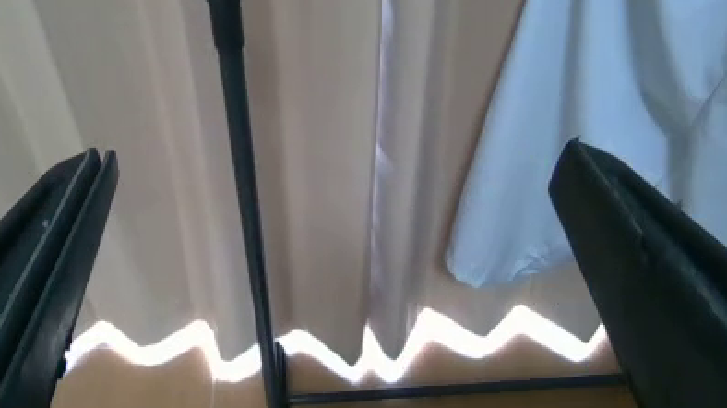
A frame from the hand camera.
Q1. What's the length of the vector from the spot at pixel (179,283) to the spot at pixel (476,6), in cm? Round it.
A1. They're about 64 cm apart.

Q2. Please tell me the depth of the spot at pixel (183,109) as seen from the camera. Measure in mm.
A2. Close to 714 mm.

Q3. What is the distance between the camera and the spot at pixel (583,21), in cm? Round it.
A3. Roughly 66 cm.

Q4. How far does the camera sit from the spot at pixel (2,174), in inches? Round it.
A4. The camera is 31 in from the spot at pixel (2,174).

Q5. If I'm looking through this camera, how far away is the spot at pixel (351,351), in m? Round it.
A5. It's about 1.11 m away.

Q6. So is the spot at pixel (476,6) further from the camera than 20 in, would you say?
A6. Yes

